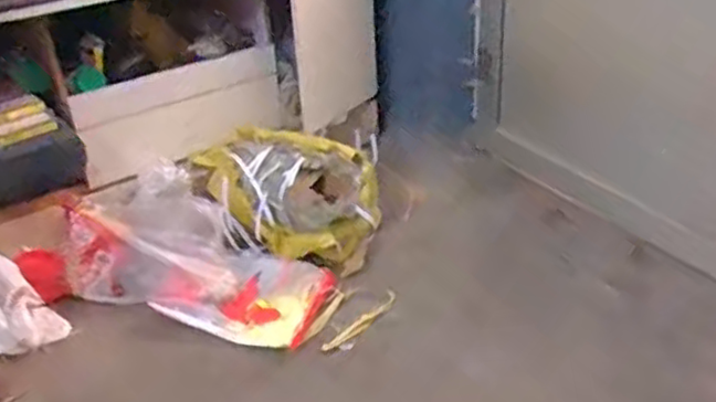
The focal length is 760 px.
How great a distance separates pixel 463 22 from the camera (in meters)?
1.89

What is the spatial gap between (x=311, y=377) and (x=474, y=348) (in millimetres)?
276

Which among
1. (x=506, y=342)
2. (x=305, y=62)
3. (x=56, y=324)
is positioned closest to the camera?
(x=506, y=342)

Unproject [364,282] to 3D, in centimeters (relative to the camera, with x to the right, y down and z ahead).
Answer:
(1.2, 15.9, 148.6)

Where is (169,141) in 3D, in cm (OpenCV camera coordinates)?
(-39.9, -12.5, 160.4)

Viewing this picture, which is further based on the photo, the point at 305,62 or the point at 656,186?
the point at 305,62

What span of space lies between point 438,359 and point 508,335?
0.13m

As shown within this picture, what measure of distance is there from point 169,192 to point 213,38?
0.35 m

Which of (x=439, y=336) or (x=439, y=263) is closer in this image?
(x=439, y=336)

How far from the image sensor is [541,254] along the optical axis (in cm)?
142.2

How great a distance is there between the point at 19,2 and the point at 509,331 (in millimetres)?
1002

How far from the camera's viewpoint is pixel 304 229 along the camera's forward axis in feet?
4.84

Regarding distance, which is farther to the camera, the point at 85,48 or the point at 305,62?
the point at 305,62

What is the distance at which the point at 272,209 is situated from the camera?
152.5 centimetres

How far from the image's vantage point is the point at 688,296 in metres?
1.33

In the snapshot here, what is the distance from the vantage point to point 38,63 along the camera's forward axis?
1.45m

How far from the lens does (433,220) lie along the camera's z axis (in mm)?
1577

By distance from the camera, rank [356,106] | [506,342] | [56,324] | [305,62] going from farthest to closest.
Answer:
[356,106] → [305,62] → [56,324] → [506,342]

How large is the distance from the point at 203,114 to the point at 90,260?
0.40 m

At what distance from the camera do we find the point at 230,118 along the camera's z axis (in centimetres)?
166.8

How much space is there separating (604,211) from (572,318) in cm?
25.0

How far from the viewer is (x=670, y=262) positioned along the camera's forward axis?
136.6 centimetres

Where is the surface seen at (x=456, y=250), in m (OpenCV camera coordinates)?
(0.192, 0.096, 1.483)
